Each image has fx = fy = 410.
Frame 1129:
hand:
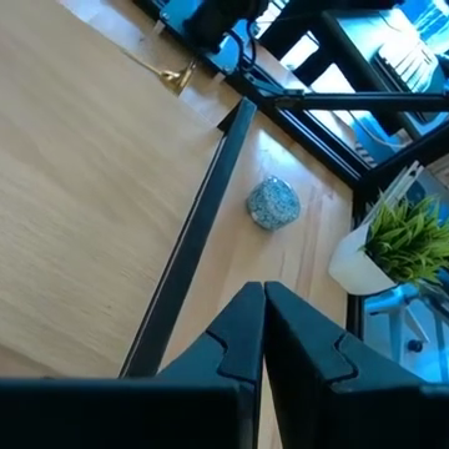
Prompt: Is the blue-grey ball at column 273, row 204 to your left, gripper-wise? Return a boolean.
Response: false

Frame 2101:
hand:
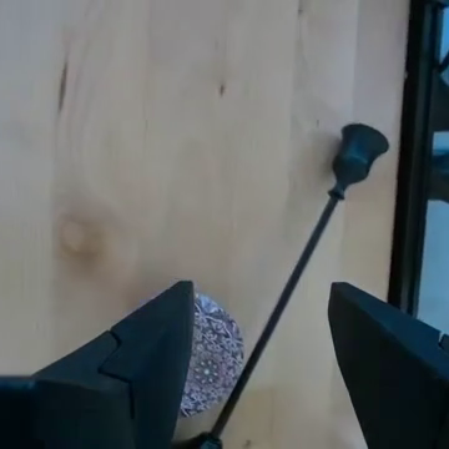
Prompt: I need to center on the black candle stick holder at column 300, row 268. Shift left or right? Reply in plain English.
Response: The black candle stick holder at column 300, row 268? right.

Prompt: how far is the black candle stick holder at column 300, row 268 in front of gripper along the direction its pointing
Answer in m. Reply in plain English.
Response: 0.130 m in the pointing direction.

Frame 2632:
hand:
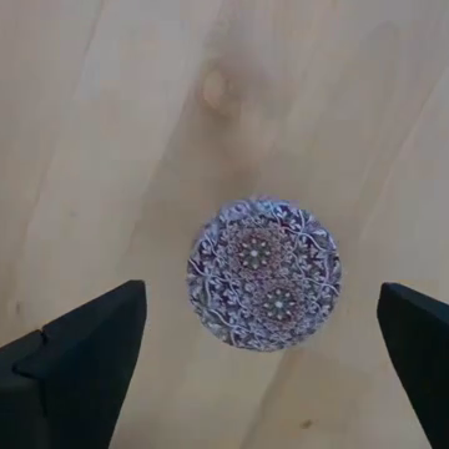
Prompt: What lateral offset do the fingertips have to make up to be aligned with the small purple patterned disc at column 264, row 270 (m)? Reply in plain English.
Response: Probably 0.006 m to the right.

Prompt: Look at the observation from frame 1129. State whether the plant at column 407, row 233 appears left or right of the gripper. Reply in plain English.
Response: Going by the photo, right.

